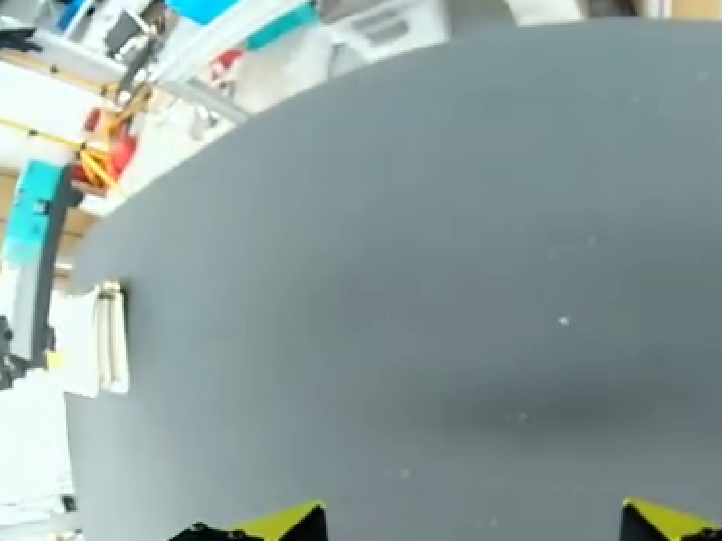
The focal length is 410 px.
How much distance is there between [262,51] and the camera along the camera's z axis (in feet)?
6.515

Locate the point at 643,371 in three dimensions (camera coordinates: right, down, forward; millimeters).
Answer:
(146, 49, 174)

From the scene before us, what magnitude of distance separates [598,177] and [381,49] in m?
1.089

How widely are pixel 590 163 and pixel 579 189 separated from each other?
0.76 inches

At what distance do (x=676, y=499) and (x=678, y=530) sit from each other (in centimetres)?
13.7

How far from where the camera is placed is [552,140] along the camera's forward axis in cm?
23.5

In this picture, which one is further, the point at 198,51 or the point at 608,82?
the point at 198,51

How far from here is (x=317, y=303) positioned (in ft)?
1.009

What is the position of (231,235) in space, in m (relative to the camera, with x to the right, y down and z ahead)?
(-0.128, -0.038, 0.392)

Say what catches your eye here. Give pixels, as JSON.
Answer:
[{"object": "handbag", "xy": [96, 340]}]

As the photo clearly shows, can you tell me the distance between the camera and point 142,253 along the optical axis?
0.520 m

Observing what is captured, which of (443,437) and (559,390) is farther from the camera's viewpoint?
(443,437)

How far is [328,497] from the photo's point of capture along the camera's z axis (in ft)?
0.875

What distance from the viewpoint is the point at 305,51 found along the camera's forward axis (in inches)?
59.74

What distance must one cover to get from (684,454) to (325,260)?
0.891ft

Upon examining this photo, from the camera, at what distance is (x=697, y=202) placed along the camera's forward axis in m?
0.175

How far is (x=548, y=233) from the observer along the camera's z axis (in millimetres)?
222

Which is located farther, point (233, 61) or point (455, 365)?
point (233, 61)
